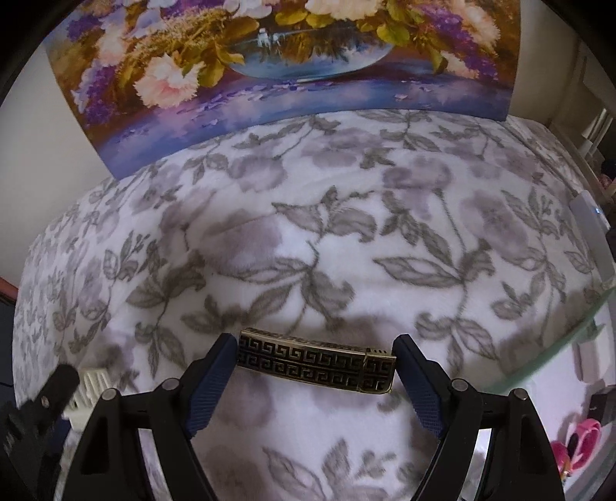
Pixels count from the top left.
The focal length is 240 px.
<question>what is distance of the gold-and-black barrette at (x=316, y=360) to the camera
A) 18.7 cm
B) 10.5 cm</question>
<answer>B</answer>
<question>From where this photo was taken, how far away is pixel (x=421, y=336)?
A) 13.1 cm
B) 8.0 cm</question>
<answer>A</answer>
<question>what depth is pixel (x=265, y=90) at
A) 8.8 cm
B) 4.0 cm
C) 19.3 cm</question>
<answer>C</answer>
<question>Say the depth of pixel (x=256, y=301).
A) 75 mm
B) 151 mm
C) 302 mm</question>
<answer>B</answer>
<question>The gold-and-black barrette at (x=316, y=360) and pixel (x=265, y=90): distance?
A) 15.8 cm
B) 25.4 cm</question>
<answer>B</answer>
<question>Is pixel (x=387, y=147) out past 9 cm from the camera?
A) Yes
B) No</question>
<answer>A</answer>
